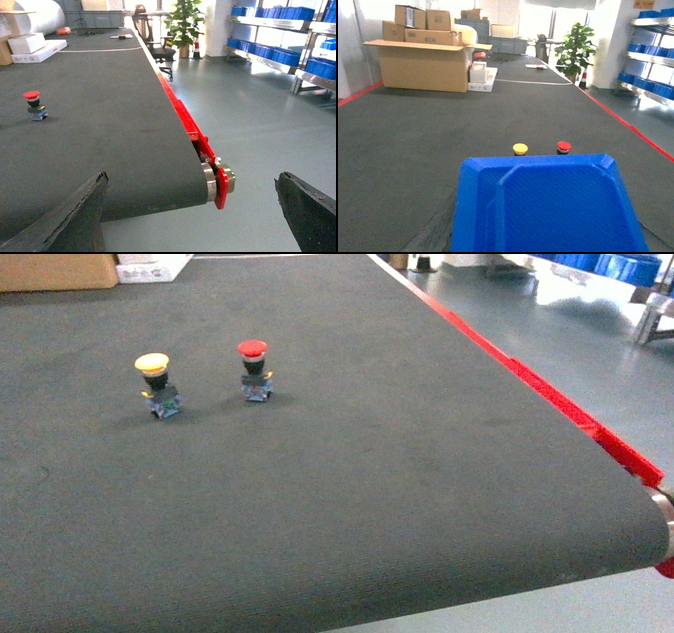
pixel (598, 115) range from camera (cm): 105.5
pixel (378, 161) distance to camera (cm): 58.8
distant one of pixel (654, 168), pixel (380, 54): pixel (380, 54)
